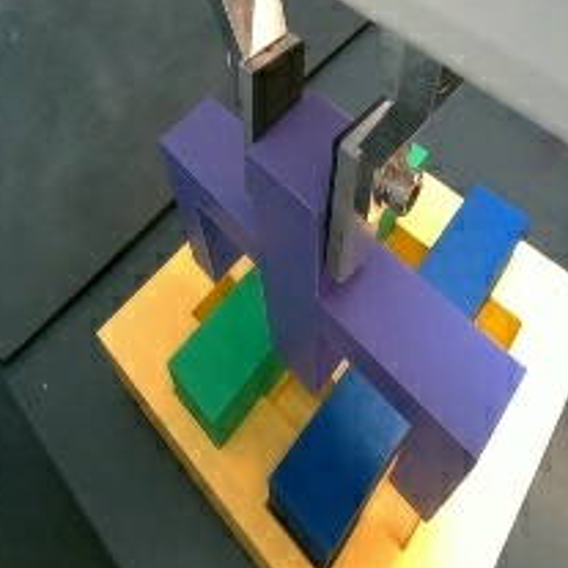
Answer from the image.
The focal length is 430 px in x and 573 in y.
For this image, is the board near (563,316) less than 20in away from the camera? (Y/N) Y
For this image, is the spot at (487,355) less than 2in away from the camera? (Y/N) N
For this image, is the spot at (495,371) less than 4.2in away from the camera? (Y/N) N
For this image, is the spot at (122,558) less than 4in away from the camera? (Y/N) N
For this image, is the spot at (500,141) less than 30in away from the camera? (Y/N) Y
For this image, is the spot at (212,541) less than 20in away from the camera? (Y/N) Y
